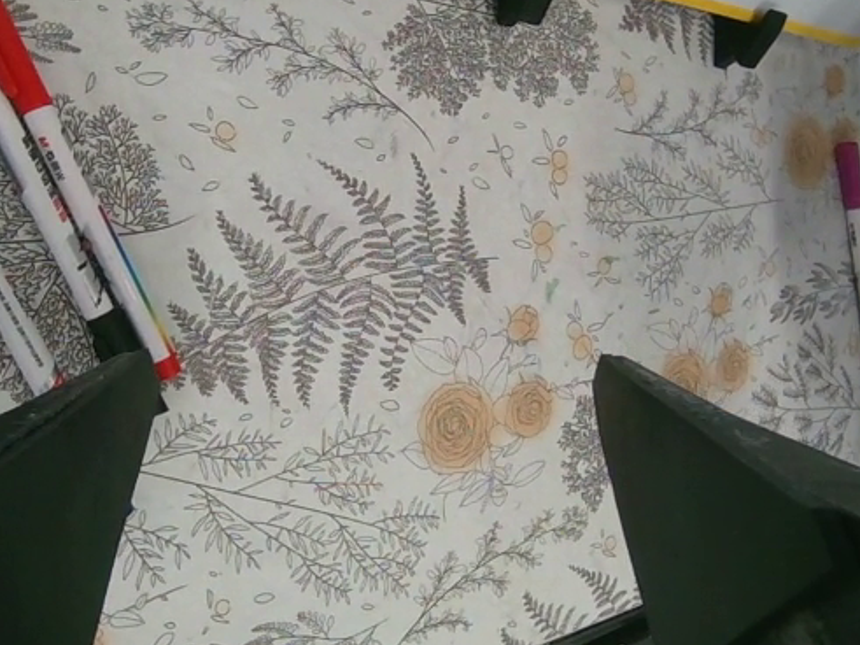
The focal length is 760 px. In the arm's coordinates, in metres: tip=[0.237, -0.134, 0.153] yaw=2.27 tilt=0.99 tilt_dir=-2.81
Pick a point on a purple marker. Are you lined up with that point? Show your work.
Purple marker: pixel (850, 163)
Spot straight below the gripper: (185, 334)
Gap right in the picture ≈ 0.409 m
Gap up in the picture ≈ 0.098 m
Picture right, in the arm's axes = (cos(yaw), sin(yaw)) = (cos(2.27), sin(2.27)) = (-0.644, 0.765)
Picture up, in the arm's axes = (-sin(yaw), cos(yaw)) = (-0.765, -0.644)
Move = gap right × picture right + gap up × picture up = 0.409 × (-0.644, 0.765) + 0.098 × (-0.765, -0.644) = (-0.338, 0.250) m
Goal = tip + move = (0.237, -0.134) + (-0.338, 0.250) = (-0.101, 0.116) m
Distance to move = √((-0.338)² + 0.250²) = 0.420 m
Lined up (within 0.02 m)? 0.420 ≥ 0.02, so no
